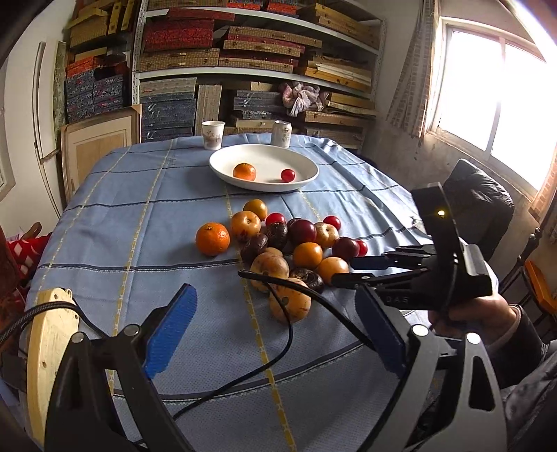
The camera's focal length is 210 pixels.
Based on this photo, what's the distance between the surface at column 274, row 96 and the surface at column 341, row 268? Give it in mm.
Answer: 1501 mm
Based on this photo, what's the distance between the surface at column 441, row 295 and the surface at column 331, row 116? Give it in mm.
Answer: 1628 mm
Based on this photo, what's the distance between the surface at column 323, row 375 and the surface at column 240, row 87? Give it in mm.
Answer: 1621 mm
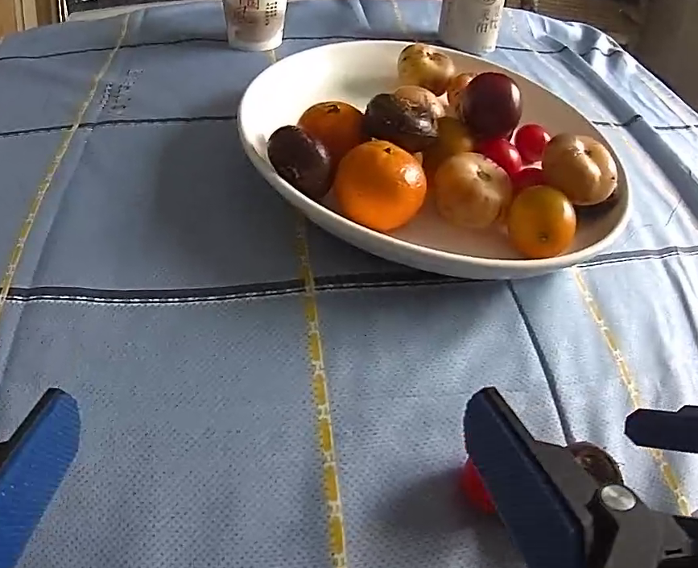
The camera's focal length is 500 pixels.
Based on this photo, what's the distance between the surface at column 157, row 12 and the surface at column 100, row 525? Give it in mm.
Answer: 524 mm
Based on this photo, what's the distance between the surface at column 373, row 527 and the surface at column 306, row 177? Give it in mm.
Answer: 161 mm
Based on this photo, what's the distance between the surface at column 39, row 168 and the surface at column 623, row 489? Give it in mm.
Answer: 345 mm
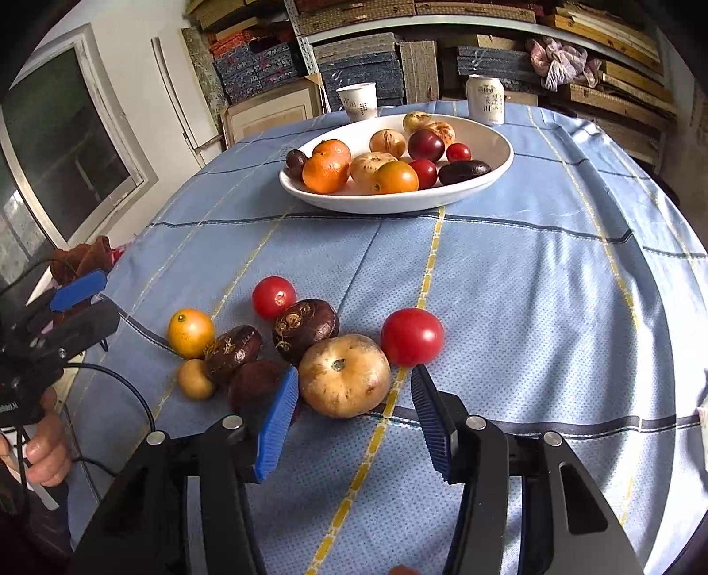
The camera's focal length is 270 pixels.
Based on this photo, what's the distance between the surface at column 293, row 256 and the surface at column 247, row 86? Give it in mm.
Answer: 1626 mm
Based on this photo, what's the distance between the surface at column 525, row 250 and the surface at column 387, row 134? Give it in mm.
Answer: 198 mm
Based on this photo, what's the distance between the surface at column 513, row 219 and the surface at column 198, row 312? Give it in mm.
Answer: 259 mm
